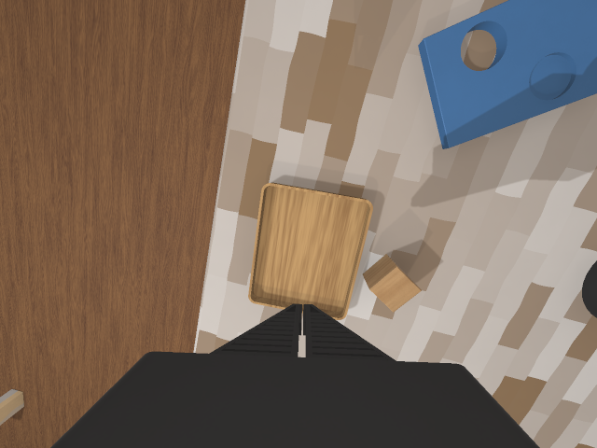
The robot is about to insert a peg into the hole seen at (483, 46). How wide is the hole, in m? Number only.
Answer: 0.03
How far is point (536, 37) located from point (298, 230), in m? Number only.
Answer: 0.23
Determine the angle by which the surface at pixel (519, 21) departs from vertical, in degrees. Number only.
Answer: 90
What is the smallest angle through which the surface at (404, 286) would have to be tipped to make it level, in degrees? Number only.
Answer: 0
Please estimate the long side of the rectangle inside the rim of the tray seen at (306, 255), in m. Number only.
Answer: 0.12
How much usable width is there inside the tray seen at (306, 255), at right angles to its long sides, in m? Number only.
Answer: 0.10
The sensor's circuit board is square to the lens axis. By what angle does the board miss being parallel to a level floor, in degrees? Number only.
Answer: 14
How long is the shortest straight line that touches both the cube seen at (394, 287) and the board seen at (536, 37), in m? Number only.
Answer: 0.11
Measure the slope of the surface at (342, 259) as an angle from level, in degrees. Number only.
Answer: 0
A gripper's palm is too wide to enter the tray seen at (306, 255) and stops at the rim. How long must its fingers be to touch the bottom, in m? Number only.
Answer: 0.01
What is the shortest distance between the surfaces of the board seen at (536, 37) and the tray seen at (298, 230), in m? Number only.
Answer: 0.08
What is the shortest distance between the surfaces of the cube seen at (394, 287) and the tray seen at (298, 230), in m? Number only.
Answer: 0.01
